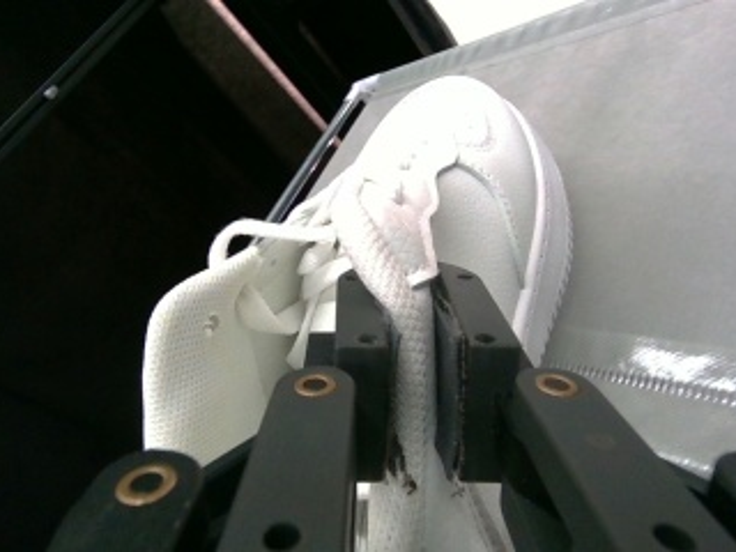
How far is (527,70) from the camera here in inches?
12.39

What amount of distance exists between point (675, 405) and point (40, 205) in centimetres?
117.1

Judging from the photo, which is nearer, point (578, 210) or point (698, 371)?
point (698, 371)

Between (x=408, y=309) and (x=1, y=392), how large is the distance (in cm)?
120.4

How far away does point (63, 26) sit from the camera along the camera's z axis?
3.321 ft

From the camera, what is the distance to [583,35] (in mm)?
298

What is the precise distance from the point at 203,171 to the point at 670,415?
4.159 feet

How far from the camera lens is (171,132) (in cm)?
120.2

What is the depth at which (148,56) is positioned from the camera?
1148 millimetres

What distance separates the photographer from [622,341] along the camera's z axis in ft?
0.571

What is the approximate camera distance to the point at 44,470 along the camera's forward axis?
3.462 feet

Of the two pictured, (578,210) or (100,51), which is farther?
(100,51)

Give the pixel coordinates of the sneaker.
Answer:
[474,194]

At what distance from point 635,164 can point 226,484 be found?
21.7 cm

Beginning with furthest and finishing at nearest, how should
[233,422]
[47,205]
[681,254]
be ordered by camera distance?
[47,205]
[681,254]
[233,422]

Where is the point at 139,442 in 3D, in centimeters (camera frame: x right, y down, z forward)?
(-55.1, 40.3, 119.0)

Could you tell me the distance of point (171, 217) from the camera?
1216 mm

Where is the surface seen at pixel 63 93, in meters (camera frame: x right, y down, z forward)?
(-0.620, -0.372, 1.001)
